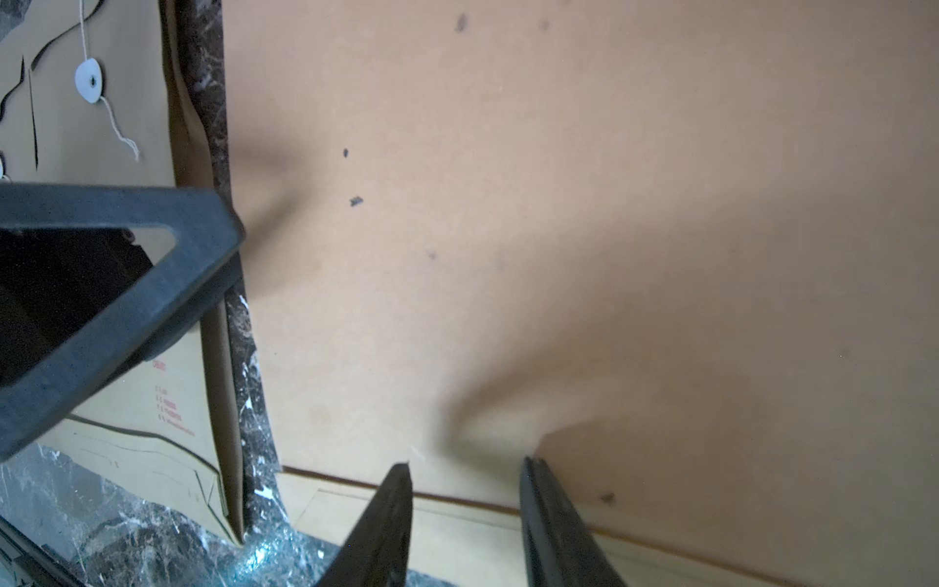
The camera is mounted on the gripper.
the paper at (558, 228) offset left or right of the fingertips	right by 23 millimeters
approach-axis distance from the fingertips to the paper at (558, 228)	21 millimeters
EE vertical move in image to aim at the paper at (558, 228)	up
